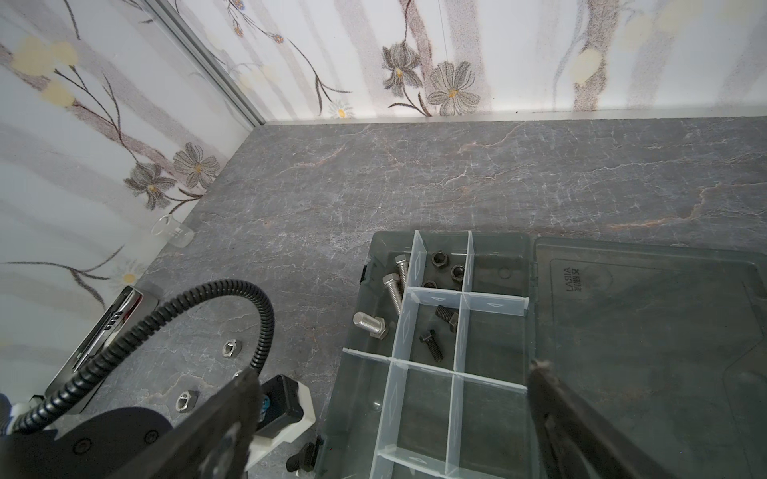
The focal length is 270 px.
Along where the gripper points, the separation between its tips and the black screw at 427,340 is 16.4cm.
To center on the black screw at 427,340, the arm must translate right.
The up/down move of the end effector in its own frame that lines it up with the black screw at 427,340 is 15.4cm down.
